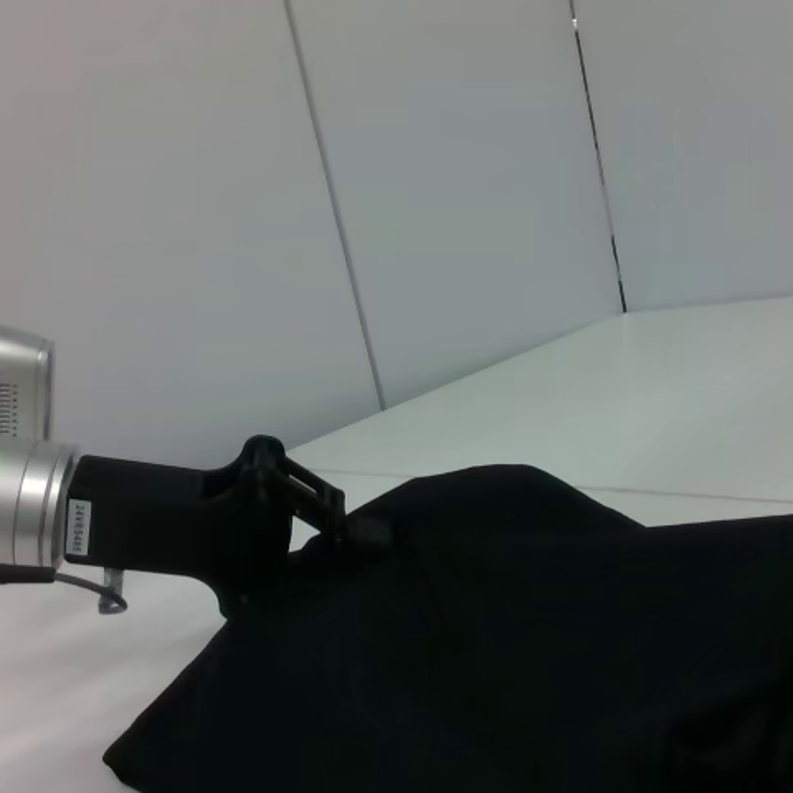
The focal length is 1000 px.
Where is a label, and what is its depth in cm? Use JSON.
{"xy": [80, 511], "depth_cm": 42.9}
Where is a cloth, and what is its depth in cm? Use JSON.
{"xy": [597, 701], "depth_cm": 36.0}
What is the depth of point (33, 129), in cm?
86.6
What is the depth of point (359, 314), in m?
1.064
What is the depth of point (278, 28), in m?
0.991
